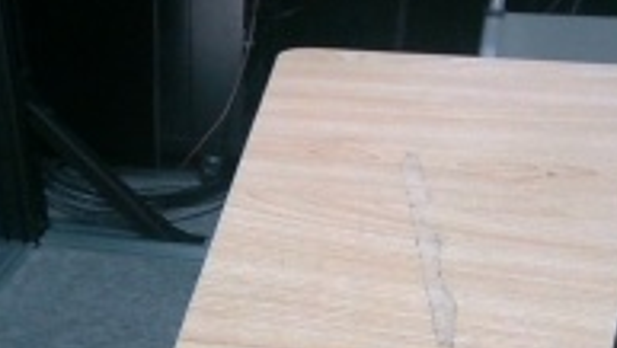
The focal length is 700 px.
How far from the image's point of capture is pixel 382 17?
5.644ft

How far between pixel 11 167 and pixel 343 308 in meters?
1.215

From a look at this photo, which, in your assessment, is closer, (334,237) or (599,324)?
(599,324)

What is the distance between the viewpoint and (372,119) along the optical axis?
0.394 meters

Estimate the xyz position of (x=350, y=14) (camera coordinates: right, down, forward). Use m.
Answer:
(0.092, -0.383, 1.720)

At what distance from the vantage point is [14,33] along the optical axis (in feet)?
4.022

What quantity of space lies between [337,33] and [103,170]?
2.317 feet

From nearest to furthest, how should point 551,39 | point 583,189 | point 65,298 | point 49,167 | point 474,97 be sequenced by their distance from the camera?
point 583,189, point 474,97, point 65,298, point 49,167, point 551,39

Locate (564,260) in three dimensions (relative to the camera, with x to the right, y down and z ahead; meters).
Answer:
(0.093, 0.032, 0.269)

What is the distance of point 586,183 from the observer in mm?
333

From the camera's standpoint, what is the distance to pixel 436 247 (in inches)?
10.68

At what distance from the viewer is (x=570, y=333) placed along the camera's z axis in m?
0.229

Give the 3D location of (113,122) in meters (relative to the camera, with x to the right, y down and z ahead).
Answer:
(-0.417, -0.109, 1.441)

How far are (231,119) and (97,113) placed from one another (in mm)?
291

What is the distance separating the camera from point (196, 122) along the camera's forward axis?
4.954 feet

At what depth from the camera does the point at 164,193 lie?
151.9cm

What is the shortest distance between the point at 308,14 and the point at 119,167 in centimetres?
60.0

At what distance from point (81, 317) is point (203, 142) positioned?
1.691ft

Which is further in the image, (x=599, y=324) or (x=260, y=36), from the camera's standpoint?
(x=260, y=36)

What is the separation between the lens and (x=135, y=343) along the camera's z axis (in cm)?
111.1

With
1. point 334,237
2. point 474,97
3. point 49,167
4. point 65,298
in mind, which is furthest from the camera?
point 49,167

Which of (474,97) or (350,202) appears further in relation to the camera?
(474,97)

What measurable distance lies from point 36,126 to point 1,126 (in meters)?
0.069
